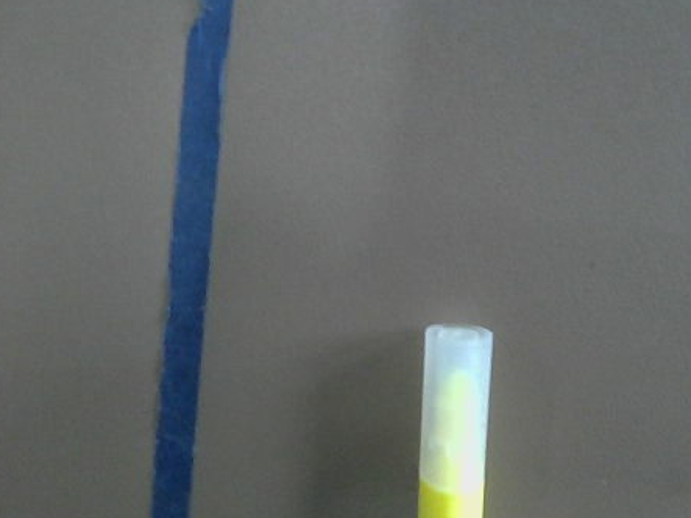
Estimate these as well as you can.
The point at column 613, row 317 — depth? Give it in inches. Number only.
=> 6.7
Not the pixel distance, the real one: how far is the point at column 417, row 495 from the point at column 33, row 345? Give it in inches. Number only.
=> 4.1
Give me the range from the camera to the point at column 198, row 319. Give it in inches. Number only.
=> 7.2
What's the depth to the point at column 152, row 28? Give it in inches. Number only.
=> 6.8
Given 5 in, is the point at column 147, row 481 nearer the camera than that? Yes or no?
=> No
Please determine how far apart the point at column 152, row 28 and the point at column 239, row 49 are. Give it in inches. Number only.
=> 0.8
How far is the point at column 33, row 345 from where the picture was taken? Give it in inches. Number only.
=> 7.4
How much distance separates the camera from the point at column 417, row 495? Give it in inches. Number only.
=> 7.2
